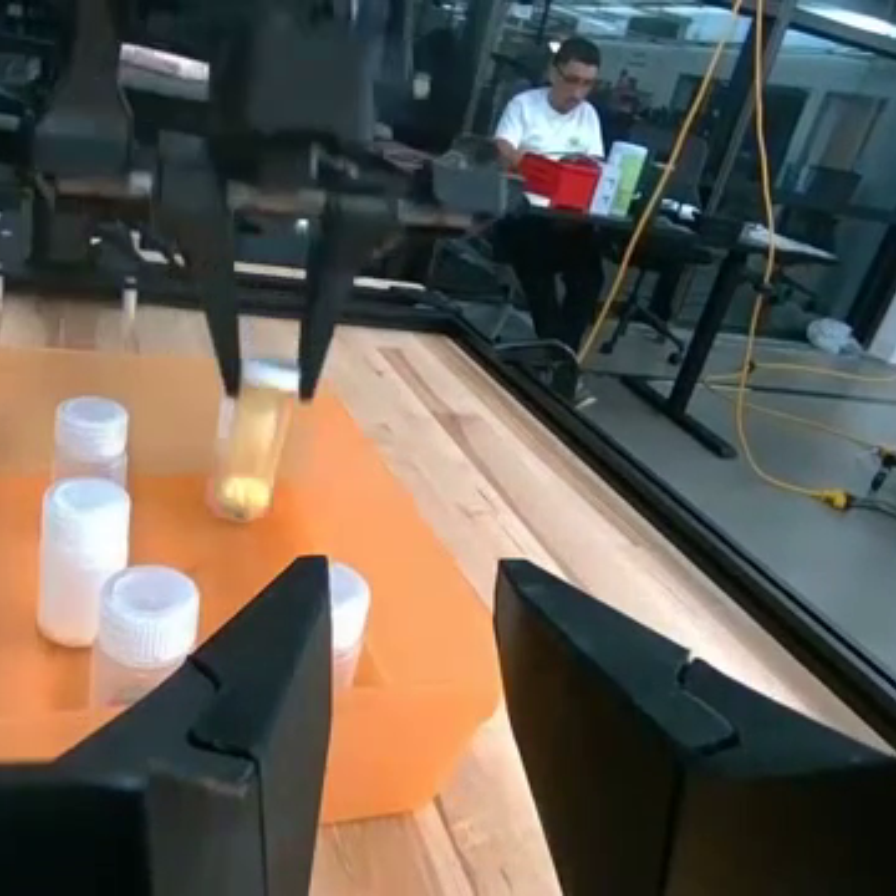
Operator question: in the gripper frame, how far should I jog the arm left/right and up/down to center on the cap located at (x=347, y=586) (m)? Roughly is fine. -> Left 0.01 metres; down 0.09 metres
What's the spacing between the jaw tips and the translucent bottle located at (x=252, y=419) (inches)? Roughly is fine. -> 10 inches
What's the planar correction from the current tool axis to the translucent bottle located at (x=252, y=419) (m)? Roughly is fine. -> Left 0.05 metres; down 0.06 metres
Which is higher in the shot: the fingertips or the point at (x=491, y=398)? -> The point at (x=491, y=398)
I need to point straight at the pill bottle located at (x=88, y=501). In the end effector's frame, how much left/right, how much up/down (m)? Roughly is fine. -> Left 0.11 metres; down 0.07 metres
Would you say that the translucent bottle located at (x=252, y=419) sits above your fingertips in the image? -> Yes
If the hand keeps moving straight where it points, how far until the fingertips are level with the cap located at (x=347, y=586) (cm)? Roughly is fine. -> 15 centimetres
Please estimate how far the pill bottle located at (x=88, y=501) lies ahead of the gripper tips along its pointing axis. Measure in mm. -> 179 millimetres
